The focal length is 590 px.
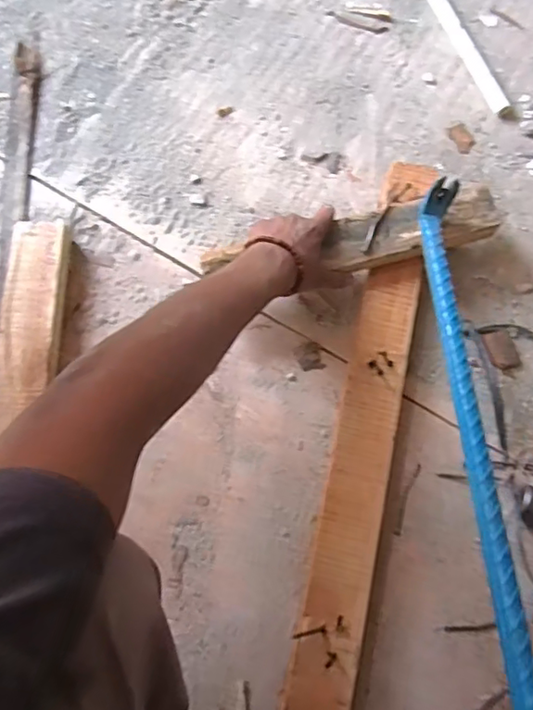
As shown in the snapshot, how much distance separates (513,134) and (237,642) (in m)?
0.681

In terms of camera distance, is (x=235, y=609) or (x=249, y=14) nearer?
(x=235, y=609)

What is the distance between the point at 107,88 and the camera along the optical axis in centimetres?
77.9

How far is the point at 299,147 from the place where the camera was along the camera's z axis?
0.744 m

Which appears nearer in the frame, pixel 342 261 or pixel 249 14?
pixel 342 261

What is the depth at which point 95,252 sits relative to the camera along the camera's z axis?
0.715 meters

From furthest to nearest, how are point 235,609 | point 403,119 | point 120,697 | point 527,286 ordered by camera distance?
point 403,119 → point 527,286 → point 235,609 → point 120,697

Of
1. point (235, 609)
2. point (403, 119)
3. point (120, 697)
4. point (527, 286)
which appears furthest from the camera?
point (403, 119)

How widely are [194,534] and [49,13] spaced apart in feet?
2.482

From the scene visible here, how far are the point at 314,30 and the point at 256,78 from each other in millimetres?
120

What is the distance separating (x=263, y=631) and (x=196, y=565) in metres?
0.090

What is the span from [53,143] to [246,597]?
60.2 centimetres

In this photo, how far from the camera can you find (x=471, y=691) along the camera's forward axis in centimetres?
56.7

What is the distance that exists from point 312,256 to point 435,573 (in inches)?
13.36

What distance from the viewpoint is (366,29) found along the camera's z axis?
0.797 m

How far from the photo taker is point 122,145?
0.750 m

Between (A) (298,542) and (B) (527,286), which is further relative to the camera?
(B) (527,286)

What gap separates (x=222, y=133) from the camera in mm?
751

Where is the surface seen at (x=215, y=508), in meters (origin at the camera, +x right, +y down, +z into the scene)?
(-0.053, 0.157, 0.625)

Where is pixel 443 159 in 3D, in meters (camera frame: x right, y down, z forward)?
(0.227, -0.253, 0.731)

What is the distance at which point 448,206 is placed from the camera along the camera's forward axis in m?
0.631

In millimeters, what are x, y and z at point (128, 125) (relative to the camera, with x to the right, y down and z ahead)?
(-185, -309, 761)

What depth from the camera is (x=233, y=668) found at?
0.585 metres
